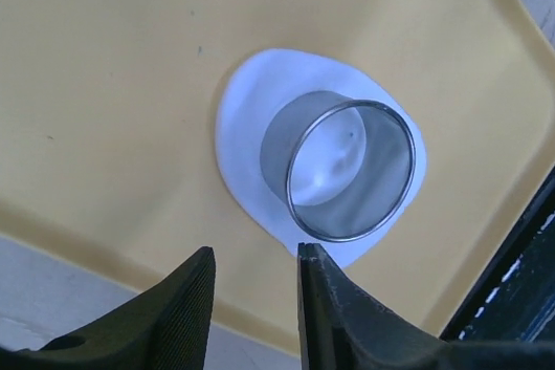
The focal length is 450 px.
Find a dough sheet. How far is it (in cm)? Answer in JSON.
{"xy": [239, 124], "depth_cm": 19.7}
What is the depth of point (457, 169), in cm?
26.4
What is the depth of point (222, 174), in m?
0.202
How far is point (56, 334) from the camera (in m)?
0.194
